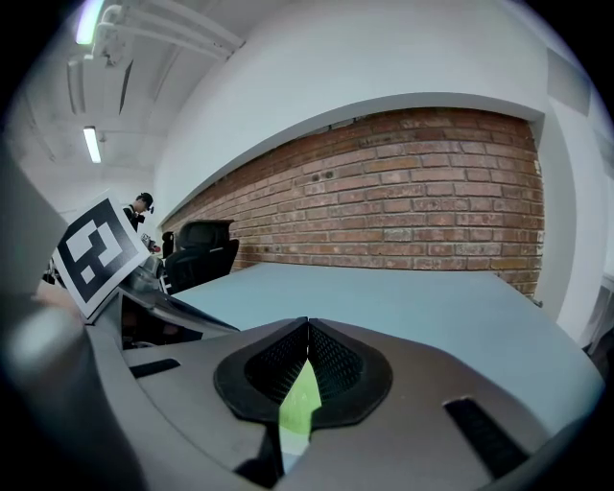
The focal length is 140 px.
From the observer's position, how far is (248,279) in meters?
0.618

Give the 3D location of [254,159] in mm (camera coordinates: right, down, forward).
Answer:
(-347, -558, 828)

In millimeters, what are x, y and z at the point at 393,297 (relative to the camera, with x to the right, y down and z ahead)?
(239, 146, 358)

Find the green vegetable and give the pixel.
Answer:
(304, 398)

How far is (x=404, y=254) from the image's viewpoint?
0.525 m

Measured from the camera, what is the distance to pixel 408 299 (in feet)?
1.090

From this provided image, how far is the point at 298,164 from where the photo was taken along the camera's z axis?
688mm

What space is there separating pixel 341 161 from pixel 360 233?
334 millimetres

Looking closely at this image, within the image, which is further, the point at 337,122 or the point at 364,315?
the point at 337,122

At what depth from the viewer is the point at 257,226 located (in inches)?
35.68

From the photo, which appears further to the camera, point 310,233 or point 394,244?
point 310,233

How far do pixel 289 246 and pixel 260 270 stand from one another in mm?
204

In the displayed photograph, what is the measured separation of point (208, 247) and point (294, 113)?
775mm

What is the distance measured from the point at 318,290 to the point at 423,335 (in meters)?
0.321

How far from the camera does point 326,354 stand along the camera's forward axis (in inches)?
3.14

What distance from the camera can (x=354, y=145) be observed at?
543 mm

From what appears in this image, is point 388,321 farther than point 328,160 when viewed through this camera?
No

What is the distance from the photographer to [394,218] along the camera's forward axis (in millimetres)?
524
